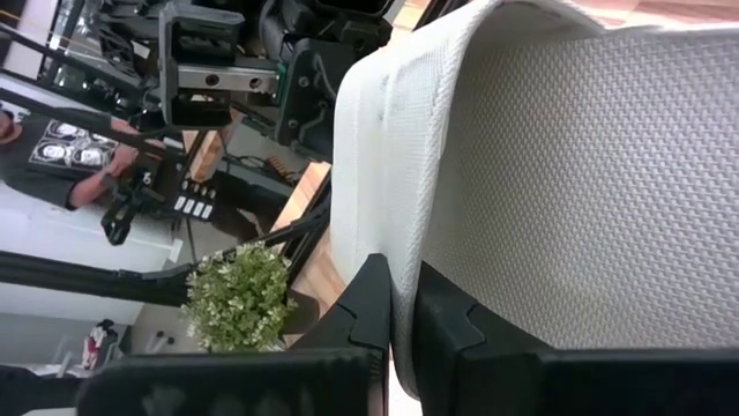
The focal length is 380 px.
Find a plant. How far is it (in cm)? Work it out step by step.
Position in the image: (237, 311)
Edge pixels: (184, 310), (285, 292)
Apparent size = sqrt((285 - 184)^2 + (310 - 292)^2) = 103 px
Actual size ≈ 15.1 cm
Distance from the camera = focal length * actual size / apparent size = 380 * 15.1 / 103 = 55.7 cm
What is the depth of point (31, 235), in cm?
315.3
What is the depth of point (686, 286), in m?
0.10
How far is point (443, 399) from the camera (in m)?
0.07
